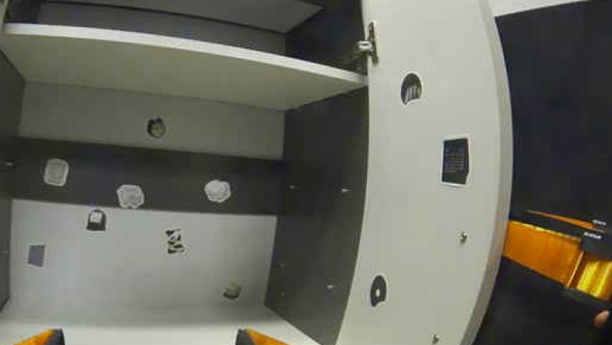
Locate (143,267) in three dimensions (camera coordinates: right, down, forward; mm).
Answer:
(-270, 191, 591)

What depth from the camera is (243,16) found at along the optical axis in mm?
655

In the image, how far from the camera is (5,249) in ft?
1.405

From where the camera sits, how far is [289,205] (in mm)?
683

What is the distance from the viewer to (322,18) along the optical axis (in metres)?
0.628

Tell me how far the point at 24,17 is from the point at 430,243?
59.5 cm

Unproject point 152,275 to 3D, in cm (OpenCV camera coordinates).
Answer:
(-25.7, 20.9, 59.8)

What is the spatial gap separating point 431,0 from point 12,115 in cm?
60.6

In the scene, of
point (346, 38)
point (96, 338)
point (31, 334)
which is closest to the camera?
point (31, 334)

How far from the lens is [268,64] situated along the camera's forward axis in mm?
467

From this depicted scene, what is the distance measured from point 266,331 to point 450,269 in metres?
0.349

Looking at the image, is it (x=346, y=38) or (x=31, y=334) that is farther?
(x=346, y=38)

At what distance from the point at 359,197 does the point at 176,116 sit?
0.351 meters

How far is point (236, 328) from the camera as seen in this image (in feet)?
1.847

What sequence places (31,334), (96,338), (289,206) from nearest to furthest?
(31,334)
(96,338)
(289,206)

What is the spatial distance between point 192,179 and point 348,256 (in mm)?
313

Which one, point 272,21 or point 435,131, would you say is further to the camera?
point 272,21

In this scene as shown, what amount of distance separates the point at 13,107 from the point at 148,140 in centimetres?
23.9

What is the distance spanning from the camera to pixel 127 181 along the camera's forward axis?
58.0 centimetres

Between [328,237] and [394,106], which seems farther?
[328,237]

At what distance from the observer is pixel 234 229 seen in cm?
67.5

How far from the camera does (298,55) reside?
2.275 ft

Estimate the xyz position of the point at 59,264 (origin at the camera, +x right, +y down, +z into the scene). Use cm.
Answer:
(-40.0, 18.5, 51.8)
